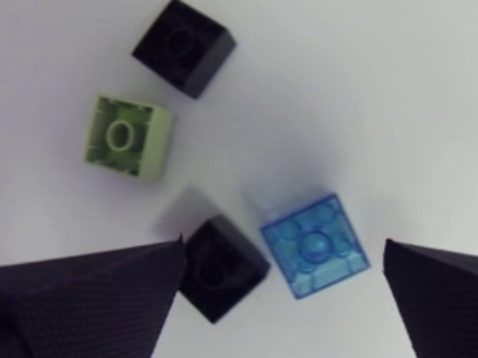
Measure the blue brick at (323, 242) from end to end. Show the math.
Physical size ≈ 3.1 cm
Opposite edges: (278, 264), (353, 229)
Size in pixels = sqrt((353 - 278)^2 + (264 - 229)^2) = 83 px
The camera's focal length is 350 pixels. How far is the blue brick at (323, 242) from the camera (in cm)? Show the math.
Distance from the camera = focal length * physical size / size in pixels = 350 * 3.1 / 83 = 13.1 cm
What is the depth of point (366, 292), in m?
0.145
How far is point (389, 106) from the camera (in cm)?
14.7
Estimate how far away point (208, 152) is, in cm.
15.3
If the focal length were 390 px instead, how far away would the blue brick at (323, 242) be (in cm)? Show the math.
Distance from the camera = focal length * physical size / size in pixels = 390 * 3.1 / 83 = 14.6 cm
